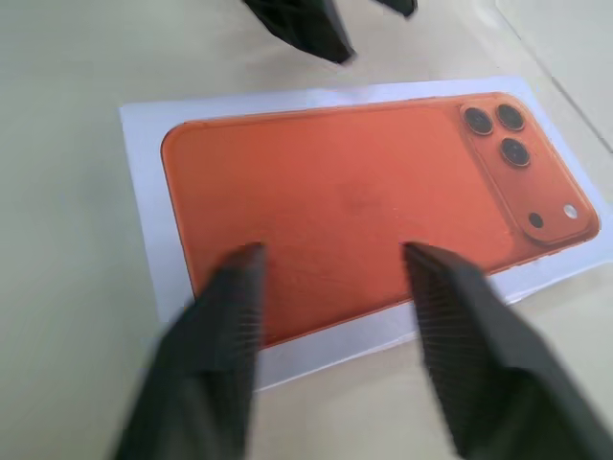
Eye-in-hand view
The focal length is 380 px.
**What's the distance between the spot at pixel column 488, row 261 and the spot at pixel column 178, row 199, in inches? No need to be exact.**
5 inches

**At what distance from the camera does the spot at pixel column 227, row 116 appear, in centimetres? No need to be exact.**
14 centimetres

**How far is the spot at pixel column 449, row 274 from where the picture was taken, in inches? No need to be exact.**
3 inches

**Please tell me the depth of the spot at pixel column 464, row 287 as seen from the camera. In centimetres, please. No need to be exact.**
7 centimetres

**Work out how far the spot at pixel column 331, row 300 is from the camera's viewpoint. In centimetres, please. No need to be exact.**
11 centimetres

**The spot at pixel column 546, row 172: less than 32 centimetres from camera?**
Yes

